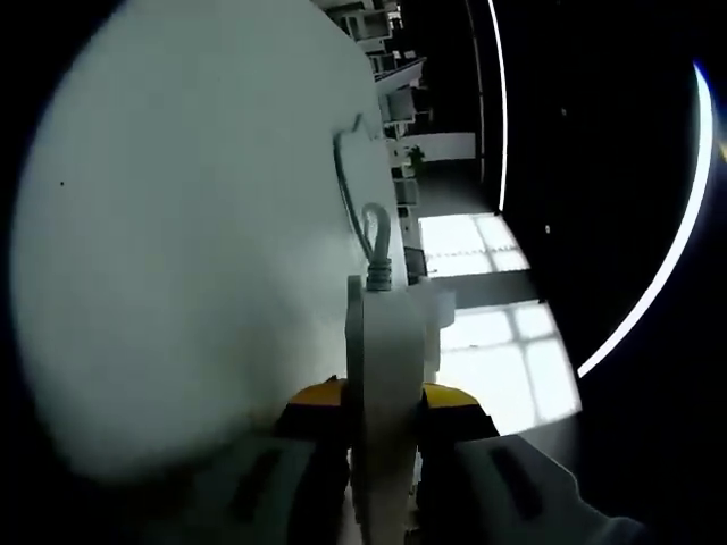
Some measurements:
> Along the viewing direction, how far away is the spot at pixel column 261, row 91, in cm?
~8.7 cm
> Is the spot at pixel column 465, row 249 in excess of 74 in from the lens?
yes
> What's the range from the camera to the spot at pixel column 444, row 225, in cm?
~446.3 cm
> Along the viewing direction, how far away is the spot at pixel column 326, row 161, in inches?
~7.4 in
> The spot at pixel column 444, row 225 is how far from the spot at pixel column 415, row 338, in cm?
~465.2 cm
